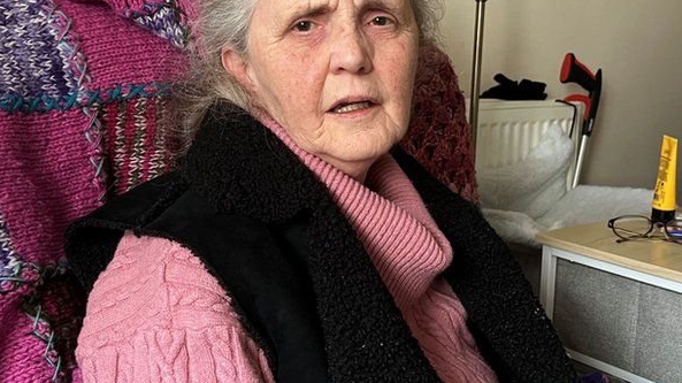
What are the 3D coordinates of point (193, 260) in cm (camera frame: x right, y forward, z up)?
(-13, 71, -6)

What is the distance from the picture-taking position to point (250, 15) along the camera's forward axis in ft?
2.82

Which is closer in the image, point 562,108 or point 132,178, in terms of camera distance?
point 132,178

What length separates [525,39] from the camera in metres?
2.06

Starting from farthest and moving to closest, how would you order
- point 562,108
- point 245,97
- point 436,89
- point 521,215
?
point 562,108
point 521,215
point 436,89
point 245,97

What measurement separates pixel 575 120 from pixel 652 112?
67 cm

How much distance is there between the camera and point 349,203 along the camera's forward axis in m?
0.85

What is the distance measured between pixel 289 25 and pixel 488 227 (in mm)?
390

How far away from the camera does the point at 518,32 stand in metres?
2.04

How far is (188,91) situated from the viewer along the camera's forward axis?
934mm

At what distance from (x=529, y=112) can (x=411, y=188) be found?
94 cm

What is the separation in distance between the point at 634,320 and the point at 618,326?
0.11 ft

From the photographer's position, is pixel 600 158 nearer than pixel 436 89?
No

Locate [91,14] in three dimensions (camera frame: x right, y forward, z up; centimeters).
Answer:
(-28, 90, 20)

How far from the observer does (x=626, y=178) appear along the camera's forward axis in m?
2.47

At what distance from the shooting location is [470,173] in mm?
1345

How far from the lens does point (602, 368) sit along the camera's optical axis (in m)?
1.37

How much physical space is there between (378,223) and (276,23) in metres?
0.24

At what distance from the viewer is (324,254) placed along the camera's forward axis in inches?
30.2

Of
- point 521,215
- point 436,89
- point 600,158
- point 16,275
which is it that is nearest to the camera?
point 16,275

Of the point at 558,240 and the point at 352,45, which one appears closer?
the point at 352,45

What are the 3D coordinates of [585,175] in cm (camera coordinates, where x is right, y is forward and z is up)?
(73, 233, 5)

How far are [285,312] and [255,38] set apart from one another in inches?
12.0
